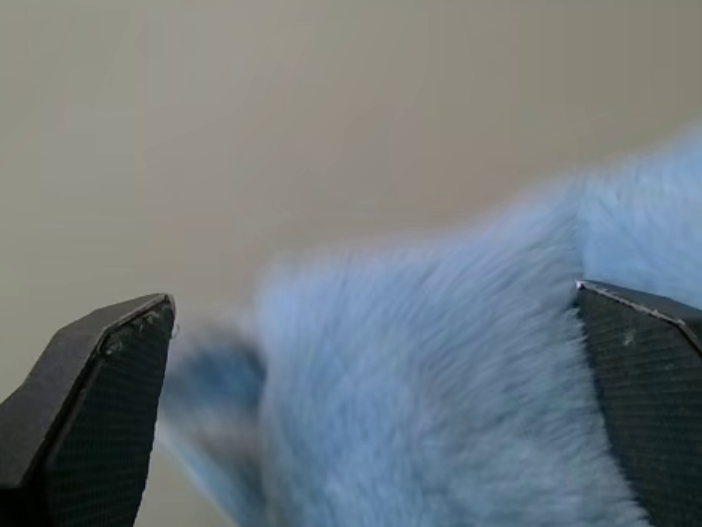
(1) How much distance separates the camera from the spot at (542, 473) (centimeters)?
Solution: 8.8
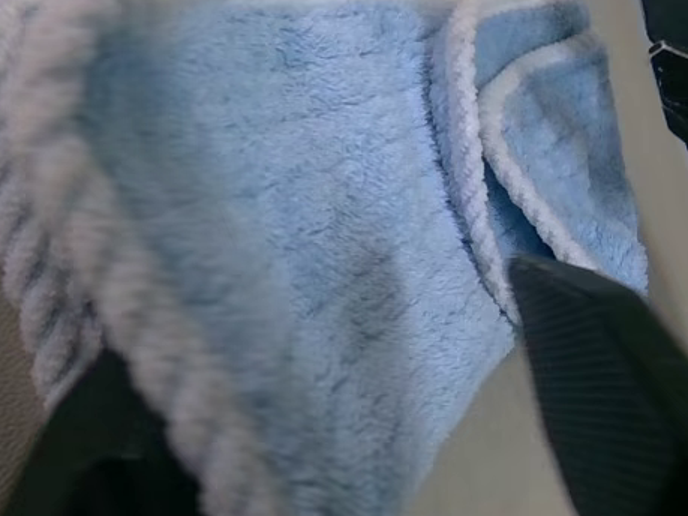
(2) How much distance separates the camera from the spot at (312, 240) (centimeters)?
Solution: 9.8
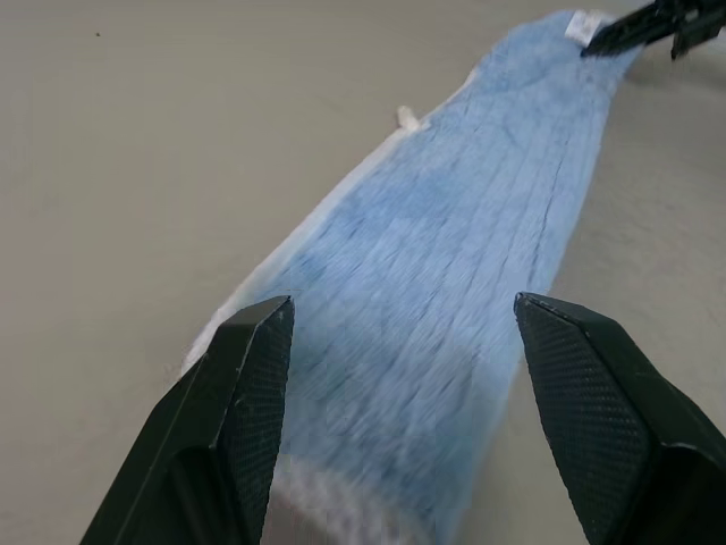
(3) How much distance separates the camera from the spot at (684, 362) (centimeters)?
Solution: 18.0
